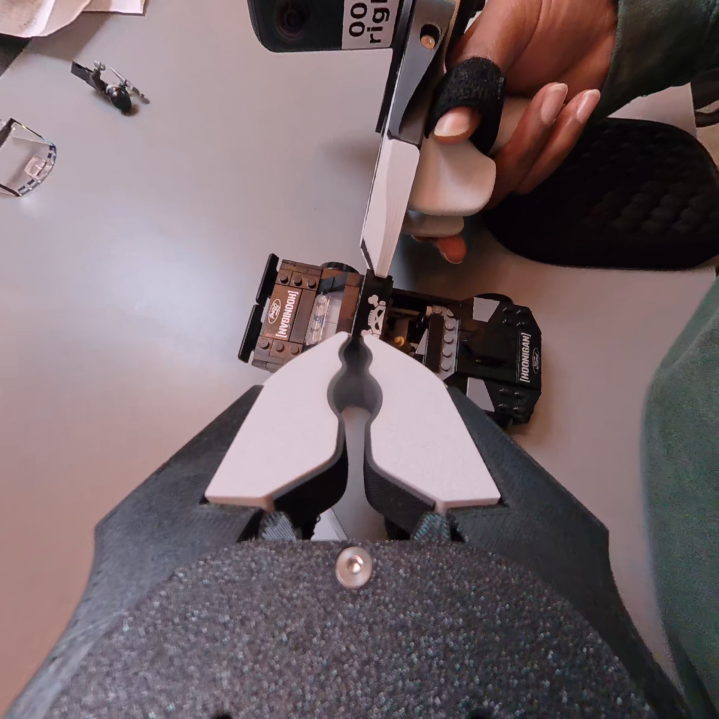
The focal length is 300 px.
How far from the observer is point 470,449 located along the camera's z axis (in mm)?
75

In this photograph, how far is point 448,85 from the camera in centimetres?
12.4

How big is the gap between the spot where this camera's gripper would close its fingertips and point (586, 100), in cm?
16.2

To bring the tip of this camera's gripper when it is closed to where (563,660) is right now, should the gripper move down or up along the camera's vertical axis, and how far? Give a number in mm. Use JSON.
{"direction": "down", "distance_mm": 49}

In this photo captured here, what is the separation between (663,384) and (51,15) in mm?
507

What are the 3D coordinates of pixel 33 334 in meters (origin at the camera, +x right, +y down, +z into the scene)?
(-0.192, -0.015, 0.178)

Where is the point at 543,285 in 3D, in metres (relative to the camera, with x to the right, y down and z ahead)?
(0.129, -0.052, 0.212)

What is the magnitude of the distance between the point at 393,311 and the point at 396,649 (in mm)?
150

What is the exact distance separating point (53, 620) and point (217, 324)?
0.526 ft

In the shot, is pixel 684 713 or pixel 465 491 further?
pixel 465 491

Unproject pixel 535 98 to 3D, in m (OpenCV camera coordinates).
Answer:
(0.086, -0.128, 0.148)

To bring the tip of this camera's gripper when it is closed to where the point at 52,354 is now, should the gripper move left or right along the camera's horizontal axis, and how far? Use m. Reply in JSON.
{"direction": "left", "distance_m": 0.177}

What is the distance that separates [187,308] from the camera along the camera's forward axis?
0.622 feet

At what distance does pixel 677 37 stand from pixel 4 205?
0.402m

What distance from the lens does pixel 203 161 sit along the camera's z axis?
224mm

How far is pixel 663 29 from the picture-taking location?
0.474 ft

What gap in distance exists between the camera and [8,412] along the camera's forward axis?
165 millimetres

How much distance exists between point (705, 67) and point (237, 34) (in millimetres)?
340

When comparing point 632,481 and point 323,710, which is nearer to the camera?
point 323,710

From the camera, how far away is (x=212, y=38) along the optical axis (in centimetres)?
26.4

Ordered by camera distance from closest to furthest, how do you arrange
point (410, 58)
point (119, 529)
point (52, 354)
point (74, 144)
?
point (119, 529) → point (410, 58) → point (52, 354) → point (74, 144)

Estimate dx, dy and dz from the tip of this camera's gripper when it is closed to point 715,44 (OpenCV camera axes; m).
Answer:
(0.183, -0.152, 0.011)

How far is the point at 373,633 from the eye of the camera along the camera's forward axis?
4.2 cm

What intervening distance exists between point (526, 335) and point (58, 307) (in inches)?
10.86

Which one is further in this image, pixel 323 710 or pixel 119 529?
pixel 119 529

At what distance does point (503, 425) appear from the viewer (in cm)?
16.7

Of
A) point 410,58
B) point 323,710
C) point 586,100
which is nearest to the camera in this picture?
point 323,710
